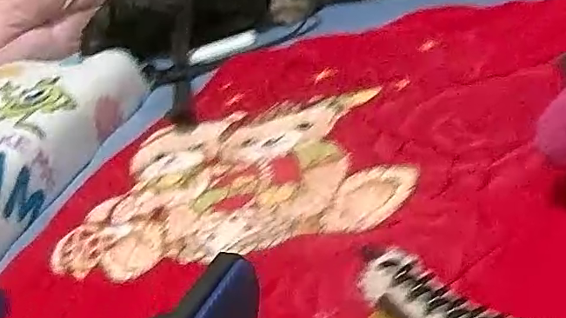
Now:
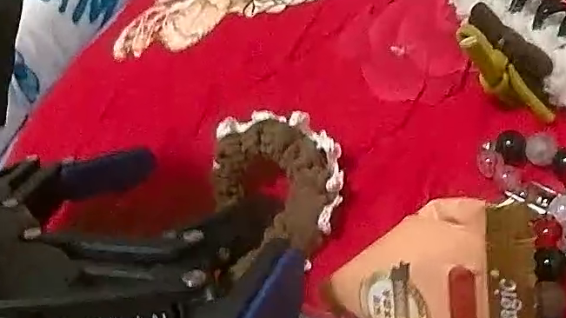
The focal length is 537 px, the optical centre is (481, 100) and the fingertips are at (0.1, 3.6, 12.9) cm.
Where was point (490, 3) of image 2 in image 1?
[392, 293]
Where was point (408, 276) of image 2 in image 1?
out of view
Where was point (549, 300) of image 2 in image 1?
out of view
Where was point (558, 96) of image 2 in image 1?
out of view
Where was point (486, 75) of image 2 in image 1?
out of view
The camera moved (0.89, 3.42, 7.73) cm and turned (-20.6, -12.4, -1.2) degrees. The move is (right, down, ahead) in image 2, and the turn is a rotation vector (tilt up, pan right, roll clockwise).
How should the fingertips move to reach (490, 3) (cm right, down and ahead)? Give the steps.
In image 1: (392, 293)
Lens distortion: too large to triangulate
Depth ≈ 18.6 cm
Right of the camera = (x − centre x) × depth / focal length = (490 − 481) × 18.6 / 537 = 0.3 cm
Down from the camera = (y − centre y) × depth / focal length = (3 − 100) × 18.6 / 537 = -3.4 cm
Offset = (right, down, depth) − fingertips = (0.3, -3.4, 18.6) − (0.1, 3.6, 12.9) = (0.2, -7.0, 5.7) cm
Between the fingers? no
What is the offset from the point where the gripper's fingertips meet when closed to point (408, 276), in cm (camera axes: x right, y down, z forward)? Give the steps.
In image 1: out of view, so can't triangulate
Depth ≈ 10.6 cm
Right of the camera ≈ -1.5 cm
Down from the camera ≈ 3.7 cm
Offset = (right, down, depth) − fingertips = (-1.5, 3.7, 10.6) − (0.1, 3.6, 12.9) = (-1.6, 0.1, -2.3) cm
Between the fingers? yes
